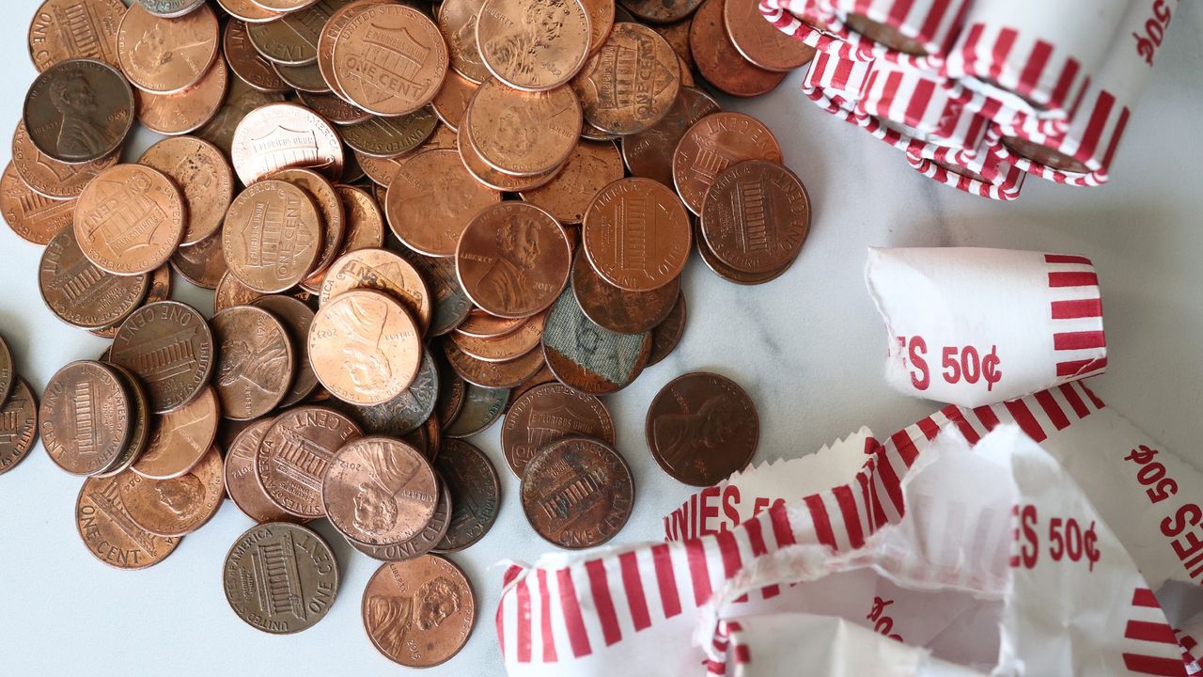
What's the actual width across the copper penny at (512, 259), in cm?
Around 1.9 centimeters
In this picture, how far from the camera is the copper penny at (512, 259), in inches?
Around 6.8 inches
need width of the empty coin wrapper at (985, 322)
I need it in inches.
Around 1.0 inches
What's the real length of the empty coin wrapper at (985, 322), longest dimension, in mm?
Around 35 millimeters
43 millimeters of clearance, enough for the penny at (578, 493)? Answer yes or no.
Yes
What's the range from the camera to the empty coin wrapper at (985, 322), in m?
Around 0.160 meters
